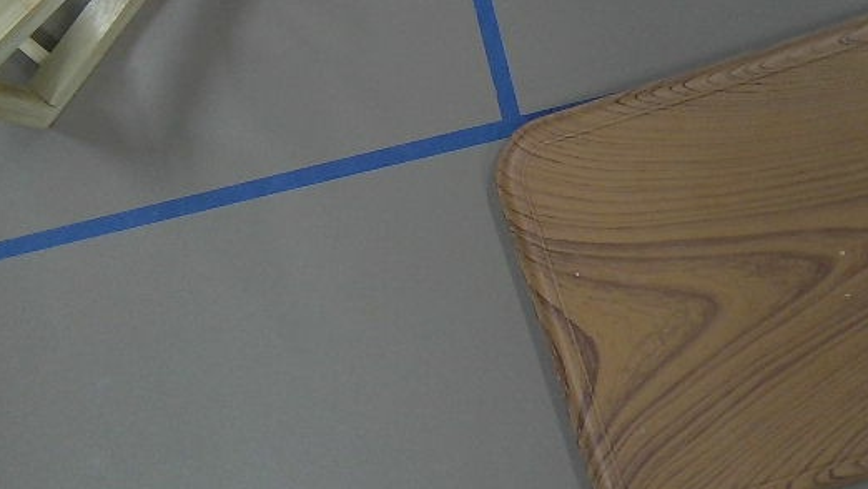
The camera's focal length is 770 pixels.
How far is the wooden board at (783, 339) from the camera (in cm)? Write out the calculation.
True size ≈ 21.4 cm
Edge pixels: (703, 70), (827, 488)
Size in pixels = √((827 - 703)² + (488 - 70)²) = 436 px
Depth = focal length · true size / size in pixels = 770 · 21.4 / 436 = 37.8 cm
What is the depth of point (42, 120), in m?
0.430
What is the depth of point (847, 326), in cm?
38.2
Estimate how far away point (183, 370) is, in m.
0.425
